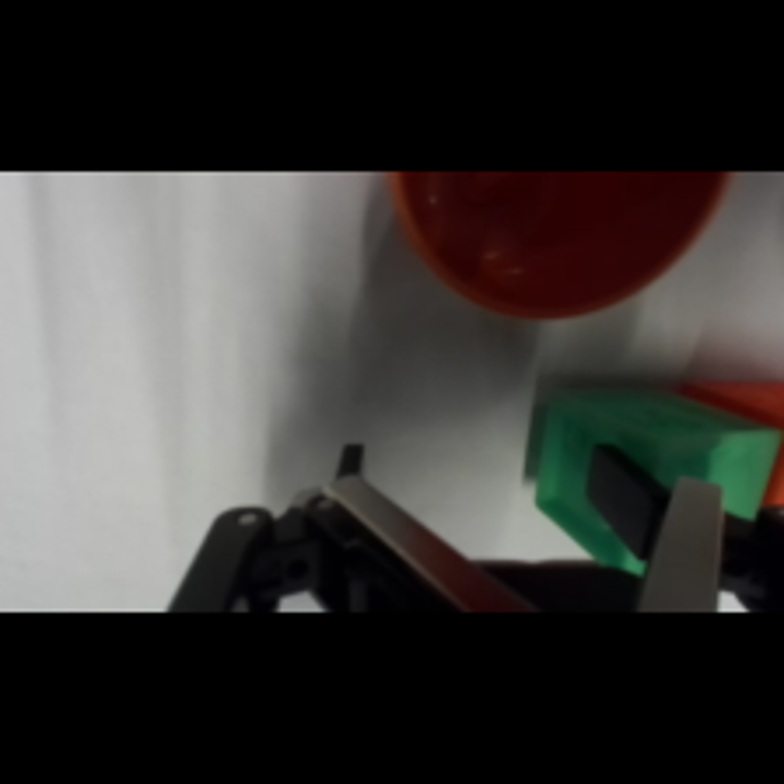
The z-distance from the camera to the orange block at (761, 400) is 0.160m.
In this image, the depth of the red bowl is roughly 0.169m.
